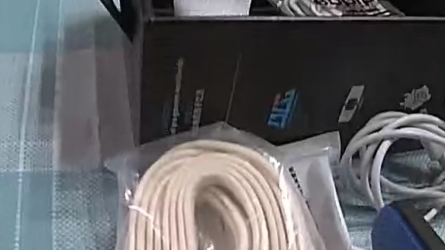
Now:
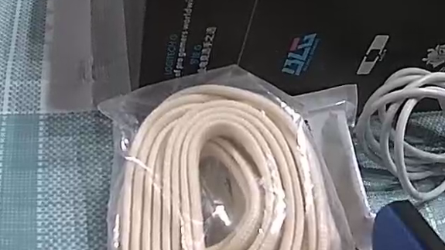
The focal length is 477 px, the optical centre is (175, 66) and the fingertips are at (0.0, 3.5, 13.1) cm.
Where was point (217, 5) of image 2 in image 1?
[204, 70]
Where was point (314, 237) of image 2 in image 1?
out of view
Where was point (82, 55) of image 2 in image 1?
[89, 116]
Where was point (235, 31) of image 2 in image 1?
[222, 92]
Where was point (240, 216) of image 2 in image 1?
out of view
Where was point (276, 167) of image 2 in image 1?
[261, 210]
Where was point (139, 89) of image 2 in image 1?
[140, 146]
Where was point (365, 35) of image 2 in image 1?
[343, 86]
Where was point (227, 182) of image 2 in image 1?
[220, 224]
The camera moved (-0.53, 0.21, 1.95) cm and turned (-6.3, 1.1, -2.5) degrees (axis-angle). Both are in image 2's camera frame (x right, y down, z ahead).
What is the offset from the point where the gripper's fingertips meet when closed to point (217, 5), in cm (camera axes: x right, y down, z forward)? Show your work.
Same point in image 1: (204, 70)
Lens distortion: small
Corrected for the turn = (204, 70) rotated by (6.3, -1.1, 2.5) degrees = (196, 18)
Disparity in x = 196 − 217 = -21 px
Pixels from centre = 196 − 175 = 21 px
Depth = (focal length × move right − pixels from centre × move ahead) ÷ disparity = (477 × (-0.53) − 21 × 1.95) ÷ (-21) = (-252.81 − 40.95) ÷ (-21) = -293.76 ÷ (-21) = 14.0 cm
Right of the camera = (x − centre x) × depth ÷ focal length = (217 − 175) × 14.0 ÷ 477 = 1.2 cm
Down from the camera = (y − centre y) × depth ÷ focal length = (5 − 66) × 14.0 ÷ 477 = -1.8 cm
From the fingertips = (right, down, depth) − fingertips = (1.2, -1.8, 14.0) − (0.0, 3.5, 13.1) = (1.2, -5.3, 0.9) cm
Is that point where the fingertips would close? no
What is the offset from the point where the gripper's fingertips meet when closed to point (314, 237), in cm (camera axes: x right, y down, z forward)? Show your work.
Same point in image 1: out of view, so can't triangulate
Depth ≈ 11.6 cm
Right of the camera ≈ 3.7 cm
Down from the camera ≈ 4.5 cm
From the fingertips = (right, down, depth) − fingertips = (3.7, 4.5, 11.6) − (0.0, 3.5, 13.1) = (3.7, 1.0, -1.5) cm
Is that point where the fingertips would close? maybe
